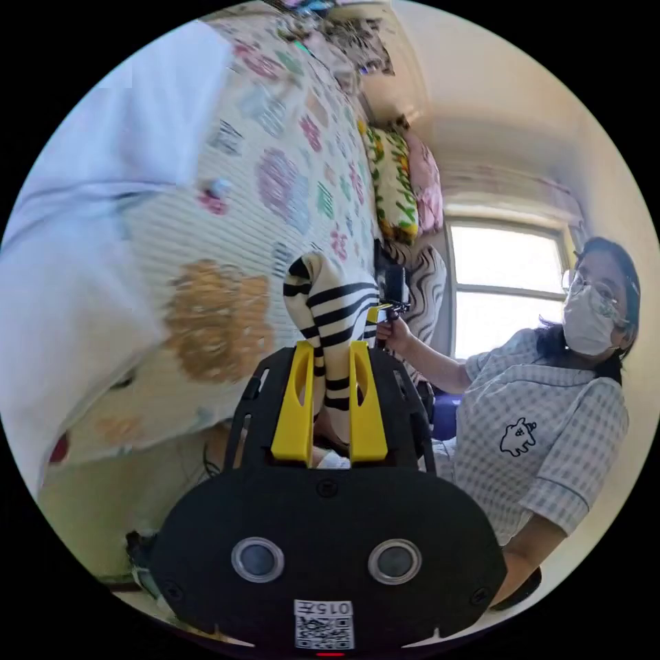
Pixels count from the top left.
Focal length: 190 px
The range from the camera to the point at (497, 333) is 52.1 inches.
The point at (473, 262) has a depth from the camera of 54.2 inches.
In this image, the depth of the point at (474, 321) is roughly 55.2 inches.
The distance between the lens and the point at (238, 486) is 1.7 inches.
